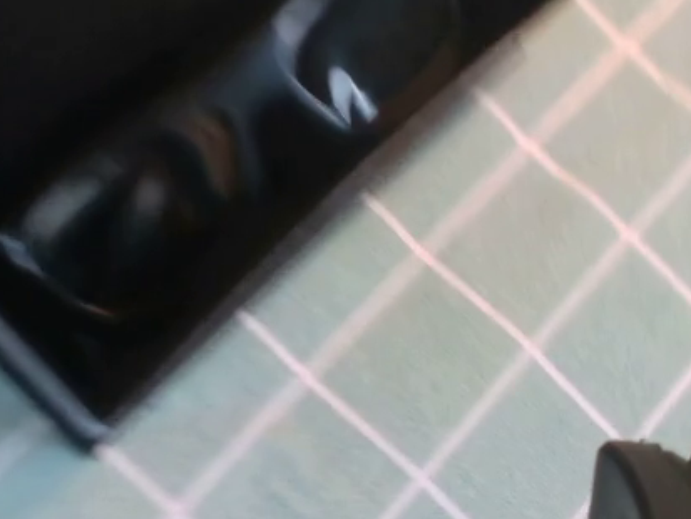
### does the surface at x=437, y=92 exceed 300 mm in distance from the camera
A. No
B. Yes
A.

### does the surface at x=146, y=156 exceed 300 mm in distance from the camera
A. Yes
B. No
B.

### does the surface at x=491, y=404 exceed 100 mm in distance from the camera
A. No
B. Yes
B.

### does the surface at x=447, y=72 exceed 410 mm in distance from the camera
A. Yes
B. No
B.

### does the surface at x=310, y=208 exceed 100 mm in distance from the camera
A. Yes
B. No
A.

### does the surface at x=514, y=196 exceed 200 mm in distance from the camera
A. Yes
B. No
A.

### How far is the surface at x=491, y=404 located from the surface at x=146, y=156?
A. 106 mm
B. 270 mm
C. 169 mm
A.

